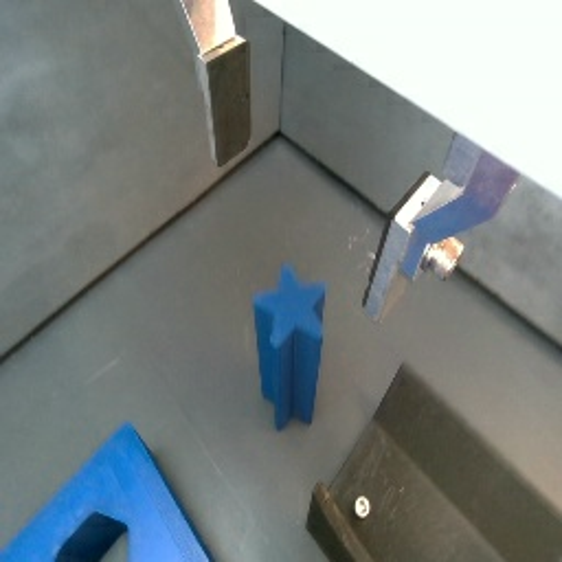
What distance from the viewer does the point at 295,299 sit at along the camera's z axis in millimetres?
199

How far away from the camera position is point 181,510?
201mm

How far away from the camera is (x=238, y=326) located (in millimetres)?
309

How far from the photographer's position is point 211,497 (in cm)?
24.3

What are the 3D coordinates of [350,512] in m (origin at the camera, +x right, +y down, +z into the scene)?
(0.051, 0.116, 0.231)

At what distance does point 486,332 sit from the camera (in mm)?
301

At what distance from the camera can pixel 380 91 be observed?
0.350 m

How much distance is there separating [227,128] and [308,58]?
30.3 cm

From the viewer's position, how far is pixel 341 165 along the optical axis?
389mm

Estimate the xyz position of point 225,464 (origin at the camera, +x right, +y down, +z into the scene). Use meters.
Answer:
(-0.037, 0.101, 0.254)

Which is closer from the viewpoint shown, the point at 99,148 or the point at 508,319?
the point at 508,319

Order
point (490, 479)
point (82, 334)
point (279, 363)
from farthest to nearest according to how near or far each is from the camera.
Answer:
point (82, 334), point (490, 479), point (279, 363)

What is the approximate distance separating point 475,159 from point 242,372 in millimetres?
231

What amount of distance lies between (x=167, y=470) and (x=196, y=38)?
0.221 metres

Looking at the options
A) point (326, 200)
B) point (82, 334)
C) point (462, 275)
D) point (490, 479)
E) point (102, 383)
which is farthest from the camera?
point (326, 200)

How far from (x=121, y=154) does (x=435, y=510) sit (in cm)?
35.0

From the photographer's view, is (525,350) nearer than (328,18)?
No

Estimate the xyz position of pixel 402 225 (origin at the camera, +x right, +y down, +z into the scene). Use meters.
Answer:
(0.039, -0.013, 0.105)

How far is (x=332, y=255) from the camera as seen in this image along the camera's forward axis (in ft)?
1.133

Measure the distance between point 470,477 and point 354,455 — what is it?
75 mm

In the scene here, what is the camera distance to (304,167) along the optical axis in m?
0.409

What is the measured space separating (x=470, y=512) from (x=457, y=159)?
0.209 metres
